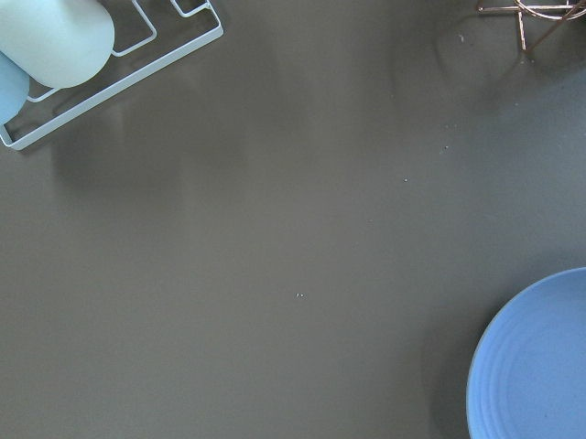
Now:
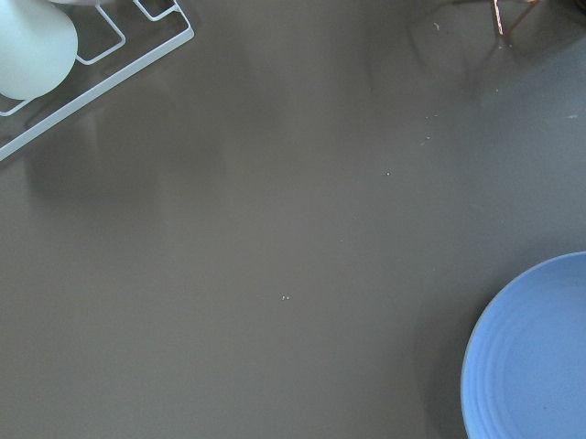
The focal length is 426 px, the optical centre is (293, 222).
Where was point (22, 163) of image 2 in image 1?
[49, 149]
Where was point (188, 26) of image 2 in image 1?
[218, 24]
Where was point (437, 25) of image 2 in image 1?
[461, 36]
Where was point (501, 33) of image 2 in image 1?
[524, 48]
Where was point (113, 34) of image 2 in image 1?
[145, 27]
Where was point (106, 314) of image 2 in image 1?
[124, 300]
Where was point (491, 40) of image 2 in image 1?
[513, 55]
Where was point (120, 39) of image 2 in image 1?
[151, 33]
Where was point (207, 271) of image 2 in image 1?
[224, 264]
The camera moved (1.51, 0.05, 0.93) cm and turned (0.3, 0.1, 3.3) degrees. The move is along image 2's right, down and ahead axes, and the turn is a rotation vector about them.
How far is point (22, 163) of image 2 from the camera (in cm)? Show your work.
Match in image 1: (49, 149)
Lens distortion: small
Corrected for the turn = (49, 149) rotated by (-0.3, -0.1, -3.3) degrees = (44, 165)
Disparity in x = 44 - 22 = 22 px
Pixels from centre = 44 - 293 = -249 px
Depth = (focal length * move right - pixels from centre * move ahead) / disparity = (426 * 1.51 - (-249) * 0.93) / 22 = (643.26 - (-231.57)) / 22 = 874.83 / 22 = 39.8 cm
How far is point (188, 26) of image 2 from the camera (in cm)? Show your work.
Match in image 1: (218, 24)
Lens distortion: small
Corrected for the turn = (218, 24) rotated by (-0.3, -0.1, -3.3) degrees = (206, 31)
Disparity in x = 206 - 188 = 18 px
Pixels from centre = 206 - 293 = -87 px
Depth = (focal length * move right - pixels from centre * move ahead) / disparity = (426 * 1.51 - (-87) * 0.93) / 18 = (643.26 - (-80.91)) / 18 = 724.17 / 18 = 40.2 cm
